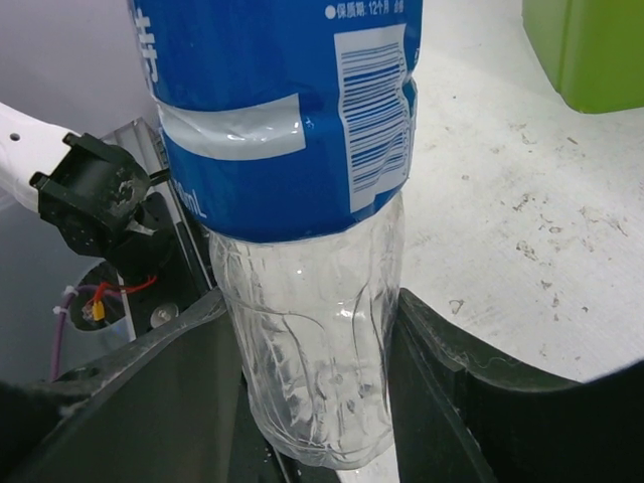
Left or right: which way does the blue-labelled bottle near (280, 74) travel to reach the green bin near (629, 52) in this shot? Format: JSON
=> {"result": "right"}
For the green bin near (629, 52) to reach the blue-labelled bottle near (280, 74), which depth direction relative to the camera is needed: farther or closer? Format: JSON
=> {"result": "closer"}
